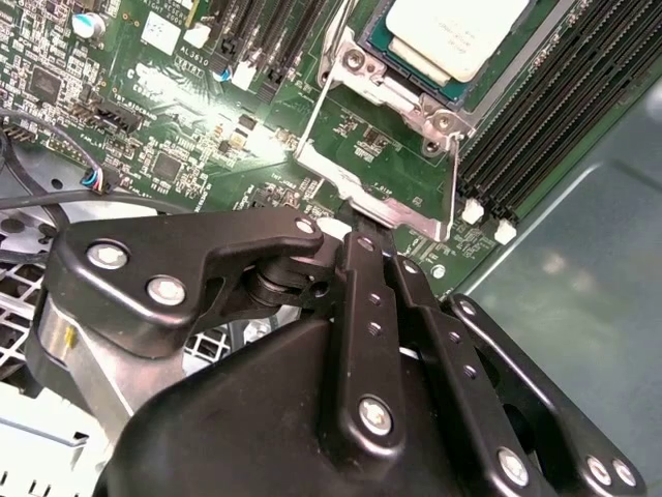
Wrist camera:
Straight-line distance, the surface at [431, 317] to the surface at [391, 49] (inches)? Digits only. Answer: 4.4
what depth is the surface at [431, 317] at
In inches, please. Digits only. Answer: 4.0
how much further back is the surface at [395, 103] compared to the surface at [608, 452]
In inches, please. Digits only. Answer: 3.4
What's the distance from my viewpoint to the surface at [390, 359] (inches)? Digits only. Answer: 3.0
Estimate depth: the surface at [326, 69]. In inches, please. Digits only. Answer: 6.7
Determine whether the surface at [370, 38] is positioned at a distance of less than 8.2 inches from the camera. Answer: yes
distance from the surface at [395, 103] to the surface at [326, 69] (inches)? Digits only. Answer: 1.3
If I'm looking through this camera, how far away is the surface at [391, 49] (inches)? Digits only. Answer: 6.3
